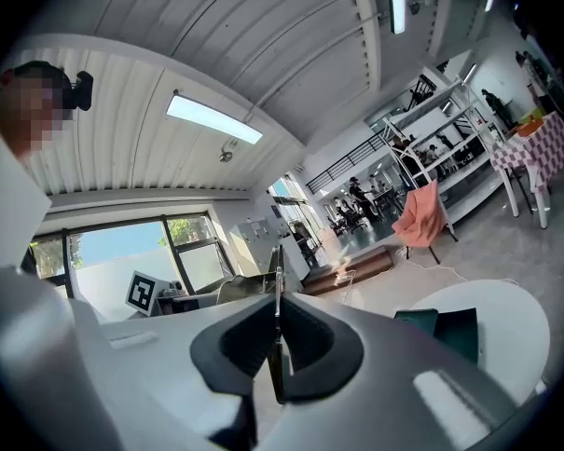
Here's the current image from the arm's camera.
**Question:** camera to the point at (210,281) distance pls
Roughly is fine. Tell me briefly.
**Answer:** Roughly 2.2 metres from the viewpoint.

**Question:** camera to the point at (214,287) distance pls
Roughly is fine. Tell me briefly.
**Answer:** Roughly 2.2 metres from the viewpoint.

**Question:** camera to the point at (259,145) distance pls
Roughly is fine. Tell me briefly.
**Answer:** Roughly 2.2 metres from the viewpoint.

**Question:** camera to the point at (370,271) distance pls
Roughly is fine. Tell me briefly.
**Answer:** Roughly 1.9 metres from the viewpoint.

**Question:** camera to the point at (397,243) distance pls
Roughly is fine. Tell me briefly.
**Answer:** Roughly 2.1 metres from the viewpoint.

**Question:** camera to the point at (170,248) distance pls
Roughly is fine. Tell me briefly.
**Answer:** Roughly 1.9 metres from the viewpoint.

